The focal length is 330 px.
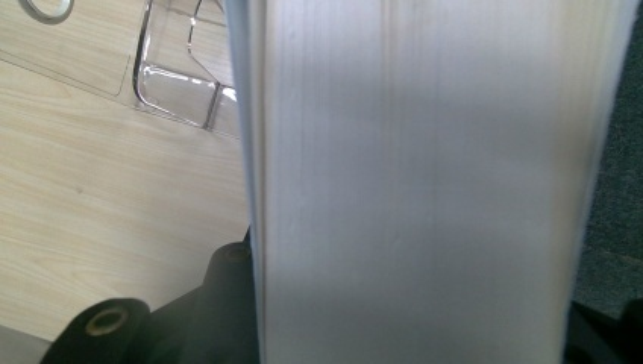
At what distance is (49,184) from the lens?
321mm

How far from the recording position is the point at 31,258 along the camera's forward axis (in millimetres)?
323

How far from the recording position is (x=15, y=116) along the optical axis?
32.2 cm

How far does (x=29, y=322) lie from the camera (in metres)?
0.323

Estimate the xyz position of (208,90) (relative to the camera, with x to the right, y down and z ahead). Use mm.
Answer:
(-107, -87, 313)

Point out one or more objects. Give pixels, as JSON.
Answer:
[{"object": "book", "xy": [410, 182]}]

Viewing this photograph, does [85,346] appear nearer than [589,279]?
Yes

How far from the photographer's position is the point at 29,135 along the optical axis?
1.056ft

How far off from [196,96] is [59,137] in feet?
0.467

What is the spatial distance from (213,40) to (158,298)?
252 mm

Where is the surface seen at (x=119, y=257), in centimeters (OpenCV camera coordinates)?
(-19.6, 7.4, 31.8)

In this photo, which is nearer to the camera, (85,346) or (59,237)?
(85,346)

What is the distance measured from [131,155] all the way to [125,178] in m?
0.023

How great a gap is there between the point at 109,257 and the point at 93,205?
53 millimetres

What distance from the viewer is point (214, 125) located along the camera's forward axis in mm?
313

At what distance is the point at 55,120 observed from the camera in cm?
32.0

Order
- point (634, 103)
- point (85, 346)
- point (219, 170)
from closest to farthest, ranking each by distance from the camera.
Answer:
point (85, 346) → point (219, 170) → point (634, 103)

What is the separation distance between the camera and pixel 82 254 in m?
0.320
